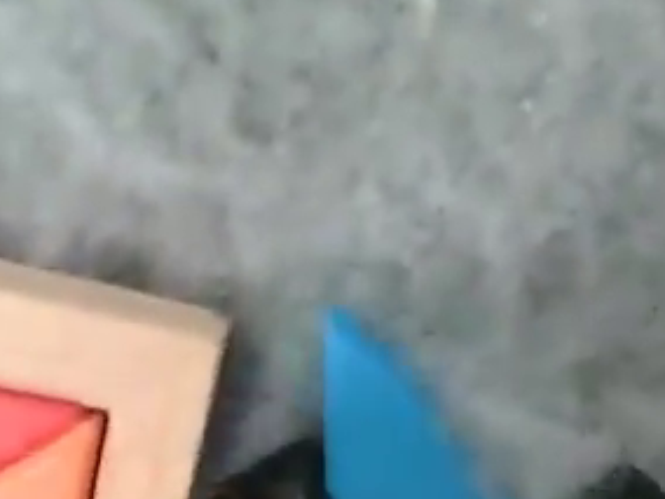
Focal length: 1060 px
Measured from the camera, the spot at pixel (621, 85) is 4.2 inches away.
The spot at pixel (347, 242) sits 4.4 inches from the camera.
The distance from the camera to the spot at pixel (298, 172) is 4.3 inches.
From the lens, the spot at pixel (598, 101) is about 4.2 inches away.
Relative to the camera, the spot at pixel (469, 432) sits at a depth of 4.6 inches.
